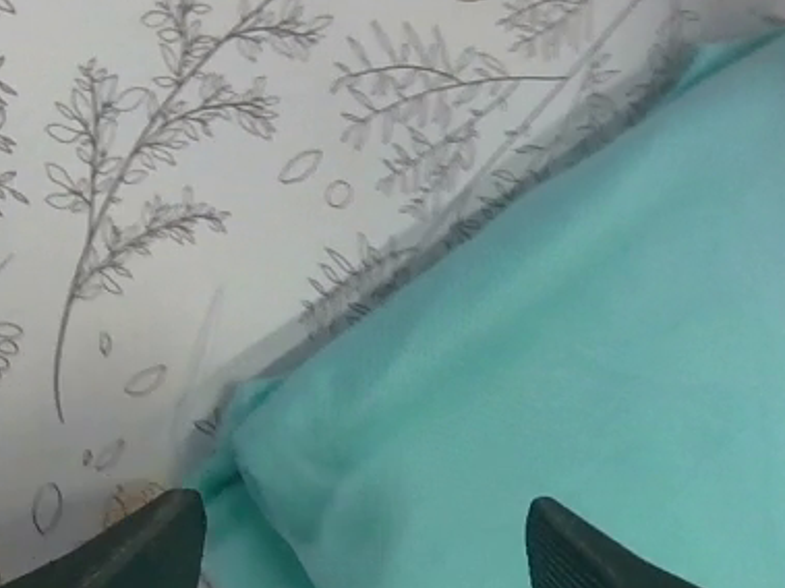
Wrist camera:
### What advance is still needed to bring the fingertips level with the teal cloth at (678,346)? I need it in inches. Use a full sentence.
Moving straight along its axis, the tool tip reaches the level of the teal cloth at (678,346) after 3.0 in.

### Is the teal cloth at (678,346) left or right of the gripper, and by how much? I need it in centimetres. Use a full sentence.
The off-center distance of the teal cloth at (678,346) from the gripper centerline is 8.8 cm right.

